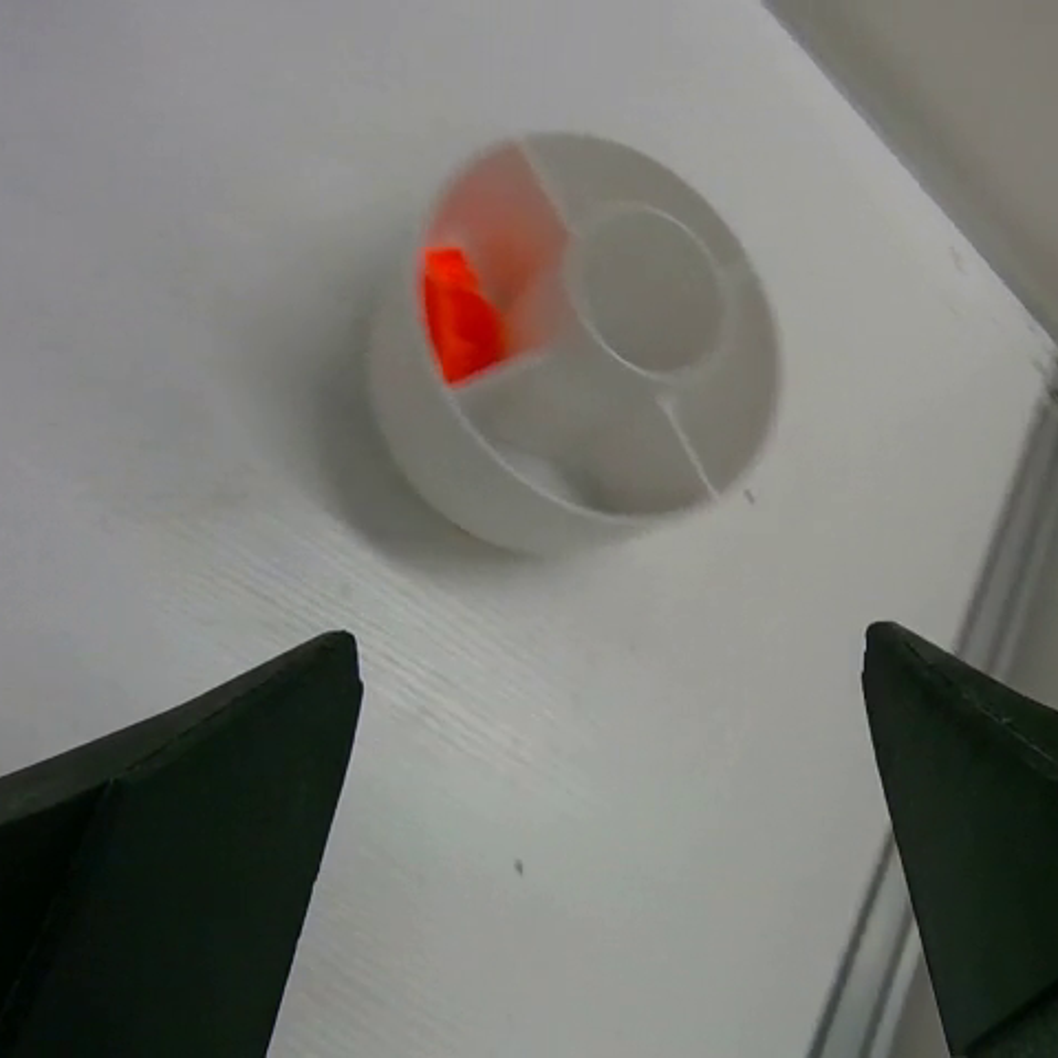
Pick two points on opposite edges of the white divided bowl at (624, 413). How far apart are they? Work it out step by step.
Real size ≈ 15.4 cm
Opposite edges: (378, 415), (747, 264)
Apparent size = √((747 - 378)² + (415 - 264)²) = 399 px
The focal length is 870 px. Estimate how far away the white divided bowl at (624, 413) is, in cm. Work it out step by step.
Distance = focal length · real size / apparent size = 870 · 15.4 / 399 = 33.6 cm
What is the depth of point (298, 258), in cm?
35.1
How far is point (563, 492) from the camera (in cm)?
36.7
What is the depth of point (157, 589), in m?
0.302
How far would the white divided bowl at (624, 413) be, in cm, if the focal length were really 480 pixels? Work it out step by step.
Distance = focal length · real size / apparent size = 480 · 15.4 / 399 = 18.5 cm
